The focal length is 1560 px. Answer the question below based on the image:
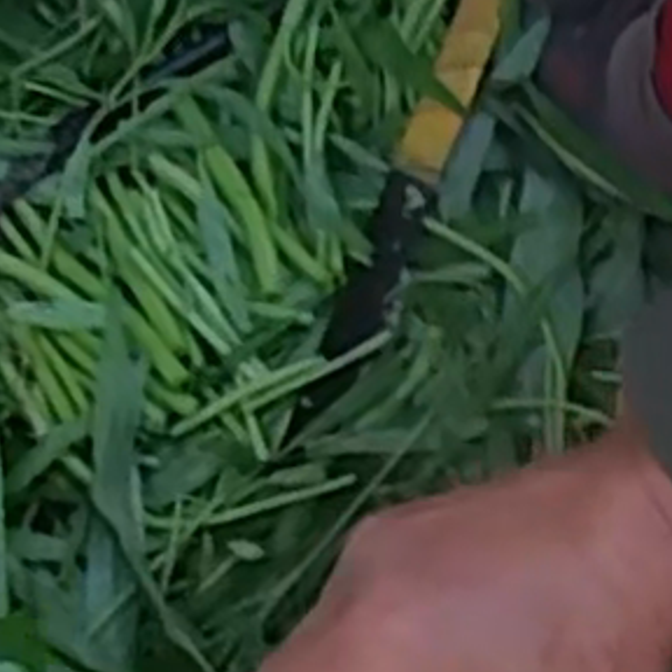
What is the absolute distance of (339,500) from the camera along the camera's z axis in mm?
614

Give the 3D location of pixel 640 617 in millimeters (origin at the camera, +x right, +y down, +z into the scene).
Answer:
(71, 66, 367)

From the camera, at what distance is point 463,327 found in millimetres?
629

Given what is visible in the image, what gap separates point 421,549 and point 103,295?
0.294 m

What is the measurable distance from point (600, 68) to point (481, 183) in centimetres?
7.2

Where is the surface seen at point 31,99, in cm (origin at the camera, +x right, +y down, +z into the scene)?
(-13.5, -10.5, 69.2)

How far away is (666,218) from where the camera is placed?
0.623 meters

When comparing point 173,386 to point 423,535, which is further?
point 173,386

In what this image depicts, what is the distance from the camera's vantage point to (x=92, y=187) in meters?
0.661

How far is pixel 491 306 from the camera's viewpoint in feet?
2.063

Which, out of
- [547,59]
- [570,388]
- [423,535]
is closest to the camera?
[423,535]

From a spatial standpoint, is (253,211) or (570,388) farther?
(253,211)

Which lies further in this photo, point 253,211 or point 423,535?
point 253,211

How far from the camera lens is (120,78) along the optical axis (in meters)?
0.695

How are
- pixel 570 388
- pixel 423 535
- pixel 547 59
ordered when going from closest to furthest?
pixel 423 535 → pixel 570 388 → pixel 547 59

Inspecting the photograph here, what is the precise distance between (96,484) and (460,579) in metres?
0.265

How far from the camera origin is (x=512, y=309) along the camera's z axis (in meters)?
0.625

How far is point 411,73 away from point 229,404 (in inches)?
6.47

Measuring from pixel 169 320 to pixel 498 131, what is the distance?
166 millimetres

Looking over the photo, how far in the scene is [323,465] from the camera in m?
0.611

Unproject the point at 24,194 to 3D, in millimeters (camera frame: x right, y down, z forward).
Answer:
(-135, -61, 676)

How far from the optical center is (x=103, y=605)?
1.976 ft

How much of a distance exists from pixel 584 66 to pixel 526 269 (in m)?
0.091
